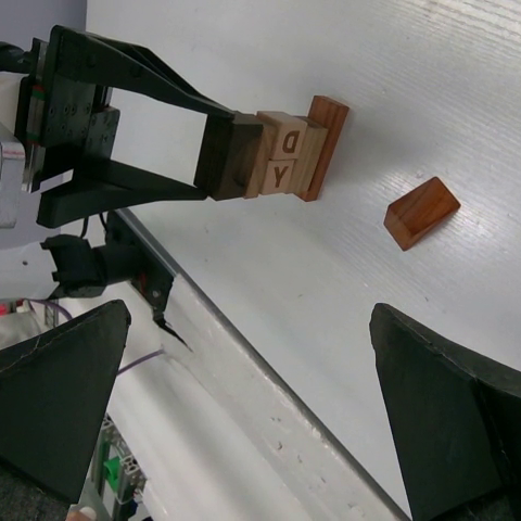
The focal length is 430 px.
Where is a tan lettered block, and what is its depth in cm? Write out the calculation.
Location: (279, 170)
Edge pixels: (273, 194), (282, 160)
Apparent size = √((282 - 273)² + (194 - 160)²) = 35 px
True size ≈ 2.9 cm
Depth = focal length · true size / apparent size = 430 · 2.9 / 35 = 35.6 cm
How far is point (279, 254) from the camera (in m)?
0.452
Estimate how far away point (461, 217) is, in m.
0.308
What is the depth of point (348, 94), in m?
0.354
